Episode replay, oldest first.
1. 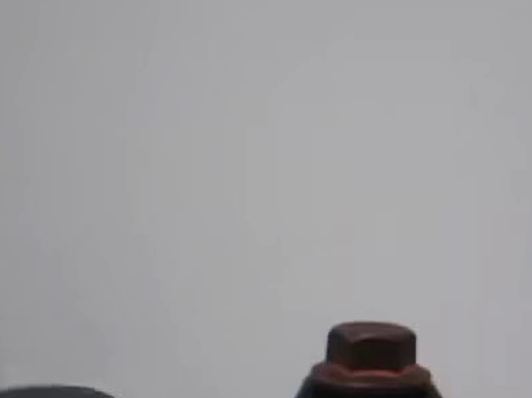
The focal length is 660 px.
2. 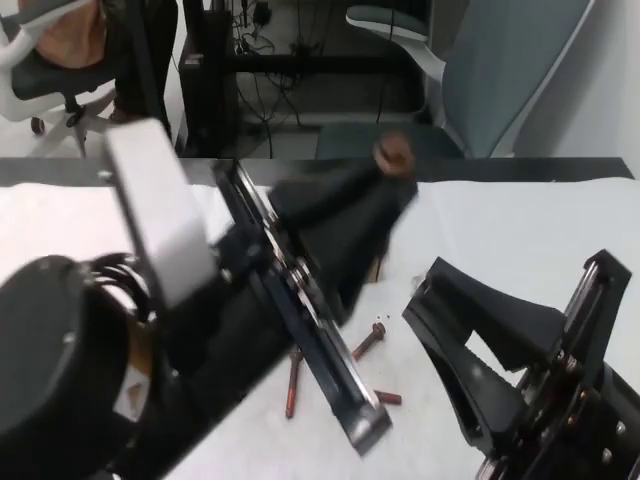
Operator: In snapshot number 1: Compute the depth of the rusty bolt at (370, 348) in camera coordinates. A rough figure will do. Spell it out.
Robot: ten centimetres
